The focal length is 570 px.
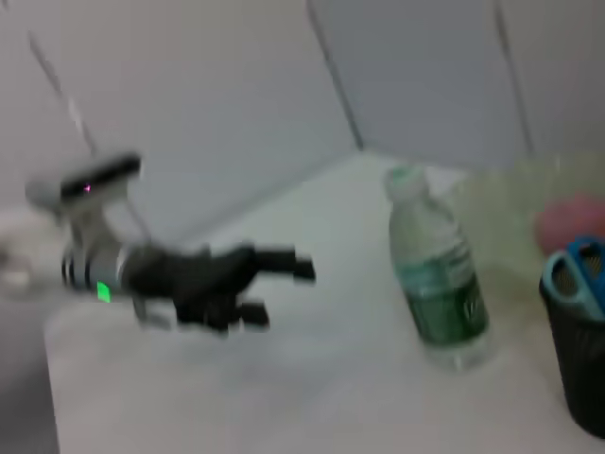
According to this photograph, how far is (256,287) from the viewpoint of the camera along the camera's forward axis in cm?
69.6

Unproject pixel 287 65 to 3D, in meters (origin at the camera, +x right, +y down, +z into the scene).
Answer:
(-0.034, -0.262, 0.923)

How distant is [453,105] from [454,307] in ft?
1.241

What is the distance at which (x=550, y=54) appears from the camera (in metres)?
0.554

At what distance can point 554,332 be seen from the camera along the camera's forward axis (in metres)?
0.347

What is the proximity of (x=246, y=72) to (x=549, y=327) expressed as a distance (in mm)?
616

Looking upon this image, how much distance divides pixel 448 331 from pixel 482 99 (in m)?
0.345

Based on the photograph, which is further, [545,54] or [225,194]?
[225,194]

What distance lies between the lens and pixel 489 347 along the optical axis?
0.450 metres

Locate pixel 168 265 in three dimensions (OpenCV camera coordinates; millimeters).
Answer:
(-113, 30, 461)

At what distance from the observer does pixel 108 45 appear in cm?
79.9

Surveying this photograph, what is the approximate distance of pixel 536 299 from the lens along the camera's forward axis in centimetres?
49.5

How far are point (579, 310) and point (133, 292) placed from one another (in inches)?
12.95

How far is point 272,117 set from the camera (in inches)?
36.75

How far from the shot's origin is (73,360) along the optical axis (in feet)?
2.313

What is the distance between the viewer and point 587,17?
1.636 feet

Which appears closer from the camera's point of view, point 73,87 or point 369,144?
point 73,87

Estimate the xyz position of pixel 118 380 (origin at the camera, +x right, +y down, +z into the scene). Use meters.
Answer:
(-0.207, 0.166, 0.629)

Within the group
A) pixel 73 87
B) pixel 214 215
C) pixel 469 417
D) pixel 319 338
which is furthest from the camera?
pixel 214 215

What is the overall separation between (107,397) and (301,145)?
20.44 inches

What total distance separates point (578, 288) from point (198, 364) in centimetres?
38.1

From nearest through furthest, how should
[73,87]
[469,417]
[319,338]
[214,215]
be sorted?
1. [469,417]
2. [319,338]
3. [73,87]
4. [214,215]

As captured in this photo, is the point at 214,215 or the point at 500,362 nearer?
the point at 500,362
